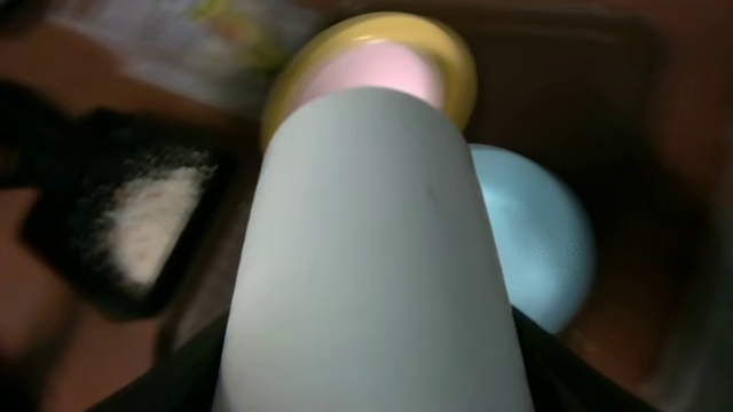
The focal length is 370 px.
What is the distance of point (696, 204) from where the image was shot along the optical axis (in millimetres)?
216

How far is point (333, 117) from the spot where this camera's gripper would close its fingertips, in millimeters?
58

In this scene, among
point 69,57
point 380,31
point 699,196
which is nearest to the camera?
point 699,196

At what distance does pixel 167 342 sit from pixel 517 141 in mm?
343

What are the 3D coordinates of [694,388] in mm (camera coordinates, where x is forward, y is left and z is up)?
(184, -165, -92)

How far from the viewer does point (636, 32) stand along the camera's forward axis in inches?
10.30

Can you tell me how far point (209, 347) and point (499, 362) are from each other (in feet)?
0.184

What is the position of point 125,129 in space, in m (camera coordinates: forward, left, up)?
(0.474, 0.305, 0.096)

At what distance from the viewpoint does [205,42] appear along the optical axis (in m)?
0.463

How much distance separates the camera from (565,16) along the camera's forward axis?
0.286 m

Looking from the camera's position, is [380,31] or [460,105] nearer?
[460,105]

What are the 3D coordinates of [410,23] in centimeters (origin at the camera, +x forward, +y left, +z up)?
(32.0, -4.1, 15.7)

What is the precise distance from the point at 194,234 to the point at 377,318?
1.129 ft

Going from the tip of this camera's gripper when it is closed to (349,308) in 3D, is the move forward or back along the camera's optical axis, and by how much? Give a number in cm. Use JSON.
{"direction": "back", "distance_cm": 2.8}

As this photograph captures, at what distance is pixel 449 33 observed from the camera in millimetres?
325

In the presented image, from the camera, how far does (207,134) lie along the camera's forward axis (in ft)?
1.356

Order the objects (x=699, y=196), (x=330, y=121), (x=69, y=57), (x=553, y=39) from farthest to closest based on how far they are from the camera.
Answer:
(x=69, y=57) → (x=553, y=39) → (x=699, y=196) → (x=330, y=121)

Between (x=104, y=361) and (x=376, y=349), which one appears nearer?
(x=376, y=349)

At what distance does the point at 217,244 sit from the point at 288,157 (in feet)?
0.936

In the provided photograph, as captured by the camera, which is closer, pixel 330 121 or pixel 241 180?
pixel 330 121

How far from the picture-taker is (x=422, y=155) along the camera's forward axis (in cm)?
9.0

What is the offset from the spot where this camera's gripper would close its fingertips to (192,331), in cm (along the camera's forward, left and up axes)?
(23.4, 15.1, -7.8)

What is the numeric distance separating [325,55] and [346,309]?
0.330m

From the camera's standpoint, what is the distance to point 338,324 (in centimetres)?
6.5

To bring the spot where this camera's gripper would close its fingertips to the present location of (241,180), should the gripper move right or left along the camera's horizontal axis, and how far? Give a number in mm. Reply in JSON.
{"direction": "left", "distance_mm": 120}

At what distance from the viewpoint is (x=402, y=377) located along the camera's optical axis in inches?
2.39
